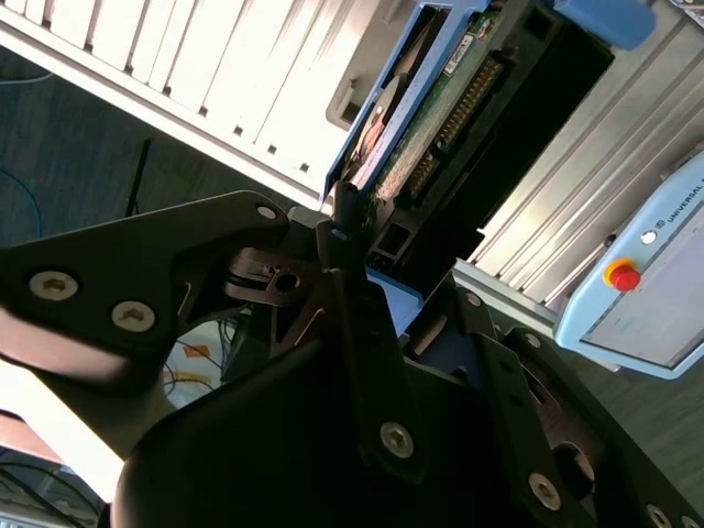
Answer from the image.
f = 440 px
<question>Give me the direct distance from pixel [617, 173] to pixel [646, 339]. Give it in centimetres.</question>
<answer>23.3</answer>
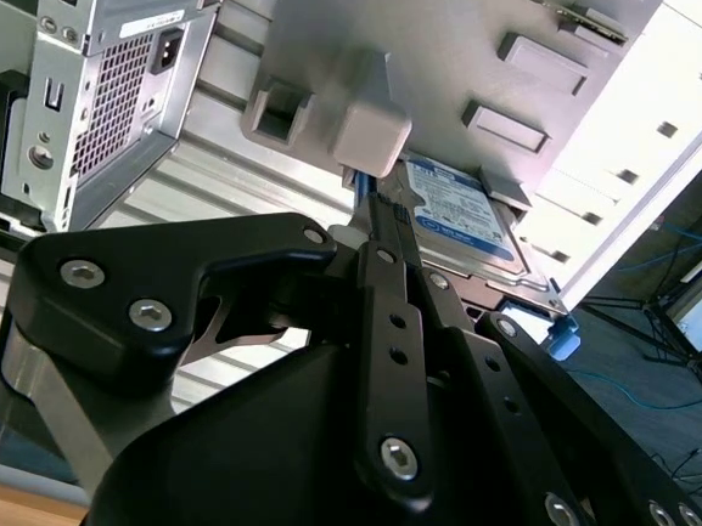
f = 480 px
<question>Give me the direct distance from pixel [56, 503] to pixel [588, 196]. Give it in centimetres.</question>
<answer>95.4</answer>
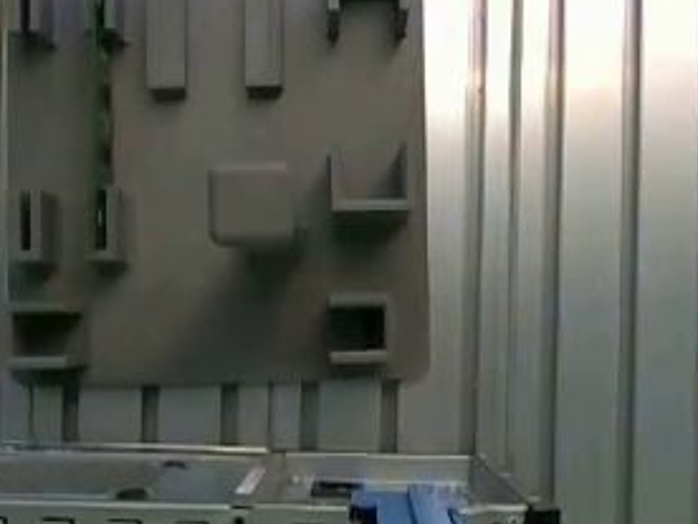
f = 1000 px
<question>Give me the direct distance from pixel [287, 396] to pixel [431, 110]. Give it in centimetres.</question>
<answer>16.1</answer>
